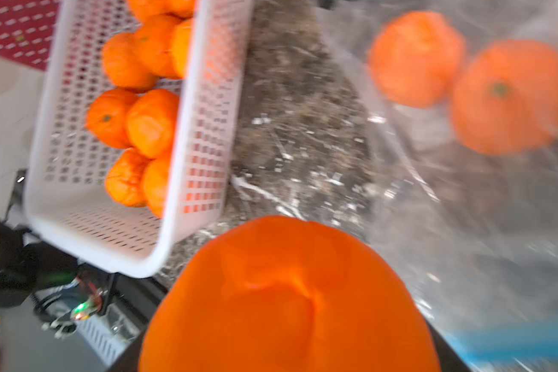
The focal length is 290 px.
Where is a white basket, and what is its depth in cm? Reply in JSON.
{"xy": [119, 237], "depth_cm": 29.0}
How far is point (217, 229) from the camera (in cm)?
33.6
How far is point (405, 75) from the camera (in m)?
0.214
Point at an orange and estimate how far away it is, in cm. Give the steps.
Location: (418, 49)
Edge pixels: (376, 37), (455, 77)
Apparent size = √((455 - 376)² + (77 - 37)²) = 89 px
Real size ≈ 6.4 cm
Distance = focal length · real size / apparent size = 290 · 6.4 / 89 = 20.9 cm
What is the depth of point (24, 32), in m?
0.429
